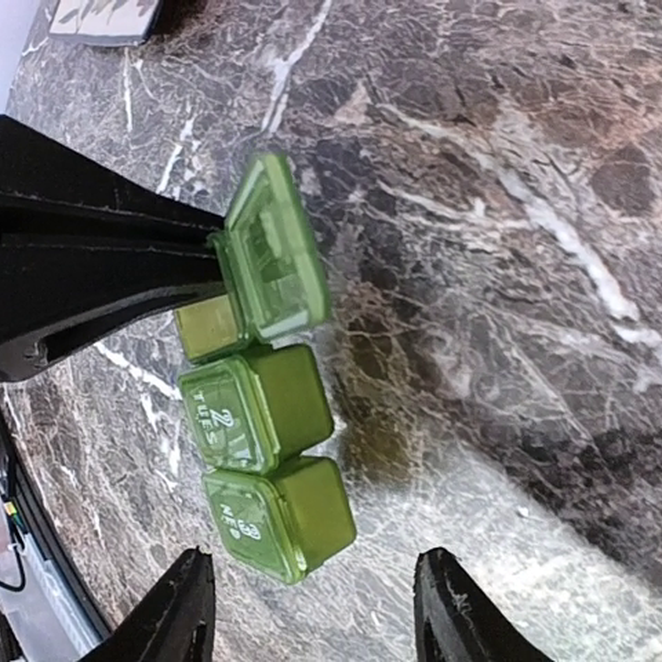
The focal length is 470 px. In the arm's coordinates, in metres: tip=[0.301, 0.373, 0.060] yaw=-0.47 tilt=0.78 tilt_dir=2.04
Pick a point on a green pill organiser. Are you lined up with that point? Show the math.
Green pill organiser: at (284, 523)
Where the gripper would land, going straight down: (415, 505)
Error right in the image ≈ -0.012 m
Error up in the image ≈ 0.008 m, after correcting for the viewing angle (in raw pixels, the point is below the landing spot)
Image right, in the arm's axes = (cos(yaw), sin(yaw)) = (cos(-0.47), sin(-0.47)) = (0.892, -0.453)
Image up, in the arm's axes = (-sin(yaw), cos(yaw)) = (0.453, 0.892)
Move = error right · image right + error up · image up = -0.012 · (0.892, -0.453) + 0.008 · (0.453, 0.892) = (-0.007, 0.013) m
Target = tip + move = (0.301, 0.373) + (-0.007, 0.013) = (0.294, 0.386) m
Distance to move = √((-0.007)² + 0.013²) = 0.015 m
Lined up (within 0.02 m)? 0.015 < 0.02, so yes
